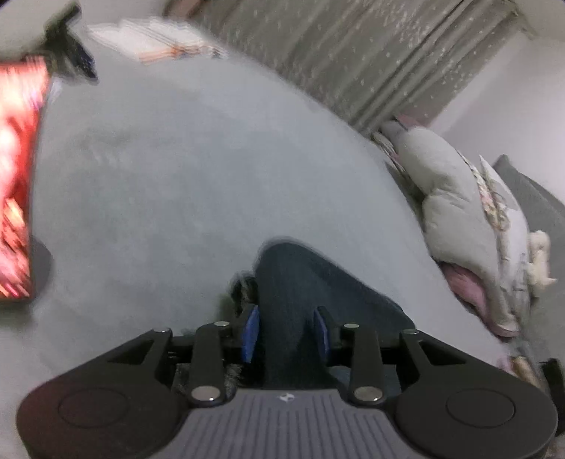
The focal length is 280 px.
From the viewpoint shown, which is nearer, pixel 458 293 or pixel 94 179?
pixel 94 179

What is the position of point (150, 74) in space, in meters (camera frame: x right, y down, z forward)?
(-0.269, -0.324, 0.458)

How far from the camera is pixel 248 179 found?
1.380 ft

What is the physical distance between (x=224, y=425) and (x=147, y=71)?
2.034 feet

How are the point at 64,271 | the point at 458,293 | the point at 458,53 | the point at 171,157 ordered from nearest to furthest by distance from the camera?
1. the point at 64,271
2. the point at 171,157
3. the point at 458,293
4. the point at 458,53

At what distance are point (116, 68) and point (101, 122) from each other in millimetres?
214

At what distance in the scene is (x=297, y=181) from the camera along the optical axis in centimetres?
52.9

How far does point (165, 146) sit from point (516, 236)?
116.9 cm

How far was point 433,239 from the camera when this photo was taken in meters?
0.80

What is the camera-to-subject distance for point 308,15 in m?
1.75

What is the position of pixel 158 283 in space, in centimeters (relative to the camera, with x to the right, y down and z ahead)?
(-10.9, 4.6, 22.3)

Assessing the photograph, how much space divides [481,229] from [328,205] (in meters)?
0.63

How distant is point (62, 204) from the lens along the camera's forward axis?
19.9cm

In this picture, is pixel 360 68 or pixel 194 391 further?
pixel 360 68

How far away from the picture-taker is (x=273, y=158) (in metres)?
0.53

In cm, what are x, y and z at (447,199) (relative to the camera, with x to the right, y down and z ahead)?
(56.4, -11.0, 82.9)

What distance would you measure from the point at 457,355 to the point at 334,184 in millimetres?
611

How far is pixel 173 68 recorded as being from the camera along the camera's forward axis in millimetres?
540

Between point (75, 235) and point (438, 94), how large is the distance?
2.83m

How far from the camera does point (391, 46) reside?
1844mm

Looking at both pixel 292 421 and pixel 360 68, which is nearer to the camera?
pixel 292 421

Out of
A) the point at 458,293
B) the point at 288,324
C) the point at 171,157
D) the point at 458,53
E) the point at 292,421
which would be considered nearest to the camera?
the point at 292,421

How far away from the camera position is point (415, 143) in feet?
3.50
